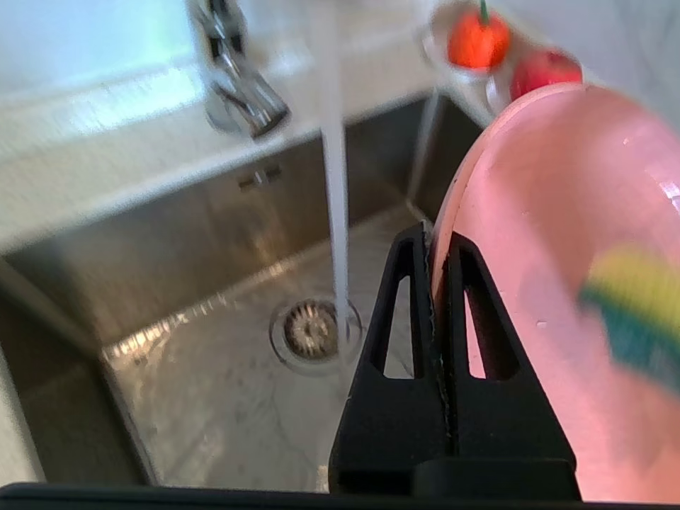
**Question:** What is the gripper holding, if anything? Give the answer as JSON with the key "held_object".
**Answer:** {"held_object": "pink dish"}

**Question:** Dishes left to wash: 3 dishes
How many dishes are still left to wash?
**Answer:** There are 3 dishes left to wash.

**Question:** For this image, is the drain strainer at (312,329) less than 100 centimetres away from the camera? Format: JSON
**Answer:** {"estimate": true}

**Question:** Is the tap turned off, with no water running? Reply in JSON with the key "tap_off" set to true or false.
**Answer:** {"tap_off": false}

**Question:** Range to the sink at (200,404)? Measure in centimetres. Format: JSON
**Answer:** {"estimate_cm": 58.3}

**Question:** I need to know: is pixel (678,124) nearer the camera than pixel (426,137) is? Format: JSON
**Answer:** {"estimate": true}

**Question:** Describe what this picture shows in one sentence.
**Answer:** A black gripper holds a pink dish by its rim over a metal sink with water running, with a yellow and green sponge against the dish and some fruit on the counter behind.

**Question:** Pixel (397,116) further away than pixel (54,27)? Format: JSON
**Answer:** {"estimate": true}

